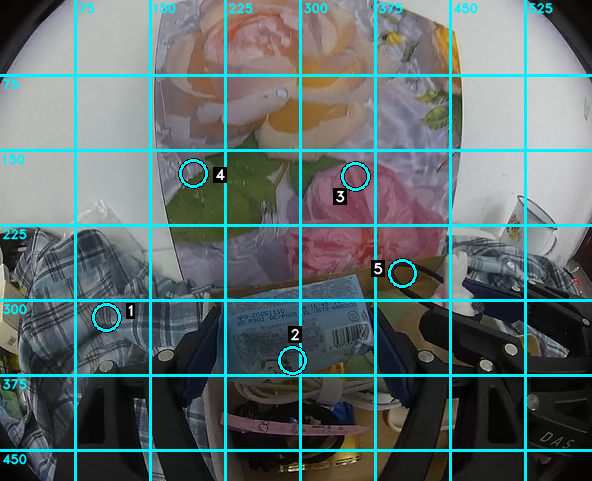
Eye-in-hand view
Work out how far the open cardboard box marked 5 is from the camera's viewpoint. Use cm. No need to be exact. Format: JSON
{"result_cm": 20}
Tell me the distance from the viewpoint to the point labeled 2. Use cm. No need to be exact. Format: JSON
{"result_cm": 9}
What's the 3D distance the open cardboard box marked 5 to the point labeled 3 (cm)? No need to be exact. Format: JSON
{"result_cm": 10}
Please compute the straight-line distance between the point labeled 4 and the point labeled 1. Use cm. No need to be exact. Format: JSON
{"result_cm": 15}
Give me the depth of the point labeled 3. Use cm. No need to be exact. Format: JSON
{"result_cm": 18}
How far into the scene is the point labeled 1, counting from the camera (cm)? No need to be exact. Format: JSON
{"result_cm": 14}
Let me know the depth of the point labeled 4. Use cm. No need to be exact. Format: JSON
{"result_cm": 17}
